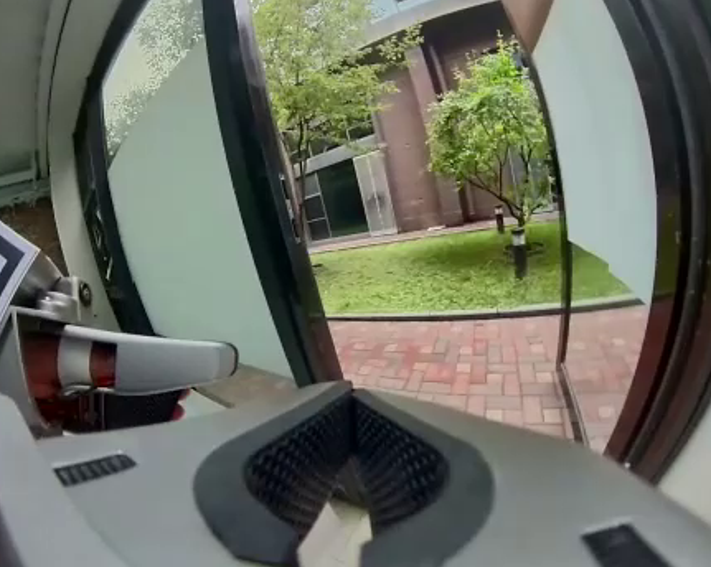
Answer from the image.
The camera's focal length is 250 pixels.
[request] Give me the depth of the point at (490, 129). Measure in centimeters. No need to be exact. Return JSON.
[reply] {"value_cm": 244}
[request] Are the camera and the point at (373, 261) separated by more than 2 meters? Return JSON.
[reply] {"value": true}
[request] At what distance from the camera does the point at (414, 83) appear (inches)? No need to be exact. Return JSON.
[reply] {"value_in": 208}
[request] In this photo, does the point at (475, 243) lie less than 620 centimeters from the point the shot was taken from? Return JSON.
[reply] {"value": true}
